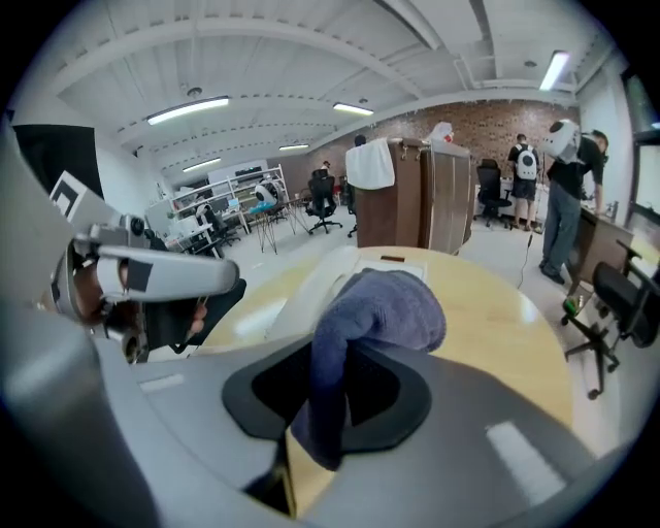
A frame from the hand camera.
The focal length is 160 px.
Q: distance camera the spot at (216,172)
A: ~398.1 centimeters
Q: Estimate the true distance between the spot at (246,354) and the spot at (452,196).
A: ~134.2 centimeters
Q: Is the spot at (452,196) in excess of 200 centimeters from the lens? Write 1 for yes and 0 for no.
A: 0
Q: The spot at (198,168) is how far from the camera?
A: ~358.2 centimeters
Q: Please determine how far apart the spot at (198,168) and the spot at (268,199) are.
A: ~390.5 centimeters
